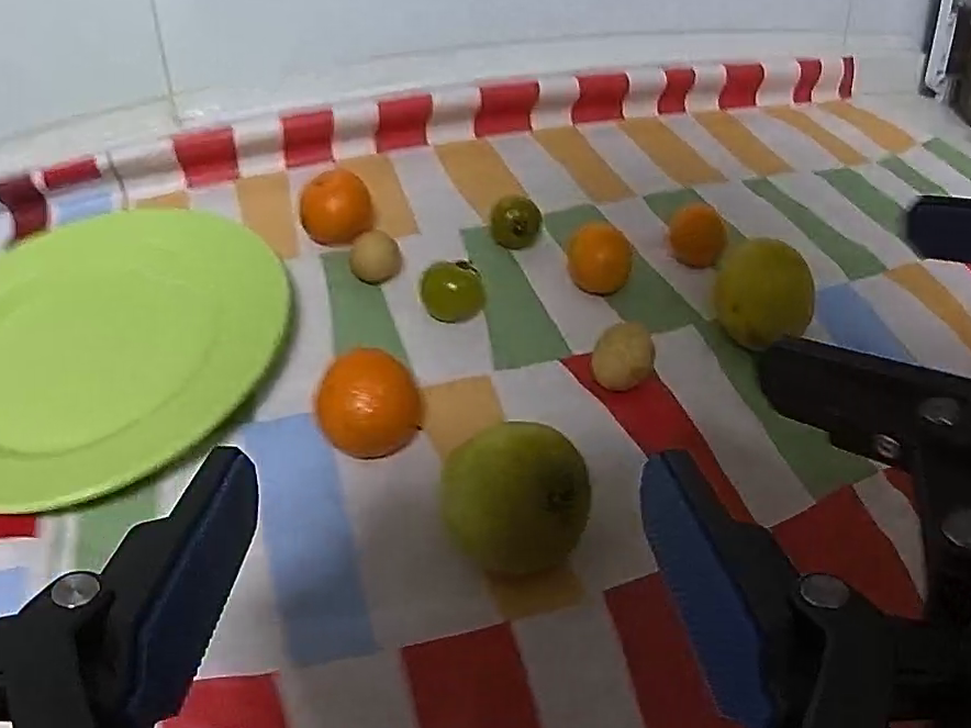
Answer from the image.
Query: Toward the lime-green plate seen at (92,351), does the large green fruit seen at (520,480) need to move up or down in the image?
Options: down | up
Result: up
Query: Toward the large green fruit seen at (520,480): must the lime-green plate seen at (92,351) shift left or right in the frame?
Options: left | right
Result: right
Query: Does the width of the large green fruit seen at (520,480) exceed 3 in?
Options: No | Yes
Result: No
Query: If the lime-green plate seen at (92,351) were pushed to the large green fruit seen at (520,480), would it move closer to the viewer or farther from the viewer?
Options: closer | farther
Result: closer
